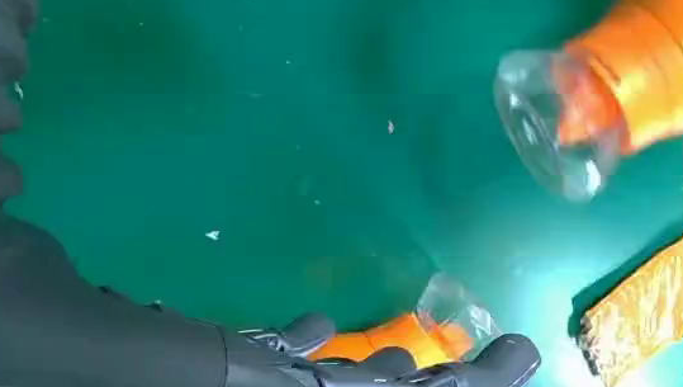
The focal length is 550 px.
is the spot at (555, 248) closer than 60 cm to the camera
yes
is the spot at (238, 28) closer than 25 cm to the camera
yes
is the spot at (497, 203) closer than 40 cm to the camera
yes
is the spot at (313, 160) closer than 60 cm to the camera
yes
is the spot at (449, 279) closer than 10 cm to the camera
no
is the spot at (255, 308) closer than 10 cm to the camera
no
